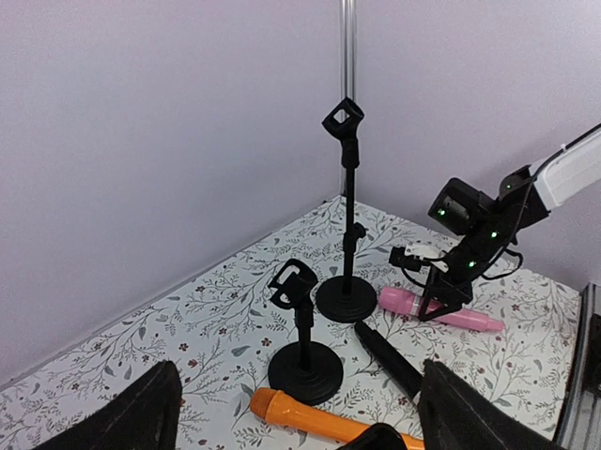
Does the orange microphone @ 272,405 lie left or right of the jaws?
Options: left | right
left
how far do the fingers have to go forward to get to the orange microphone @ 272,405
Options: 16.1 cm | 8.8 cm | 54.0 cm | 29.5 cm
16.1 cm
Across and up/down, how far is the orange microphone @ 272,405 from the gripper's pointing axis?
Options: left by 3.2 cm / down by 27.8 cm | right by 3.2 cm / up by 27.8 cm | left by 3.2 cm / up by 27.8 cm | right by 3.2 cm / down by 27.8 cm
left by 3.2 cm / down by 27.8 cm
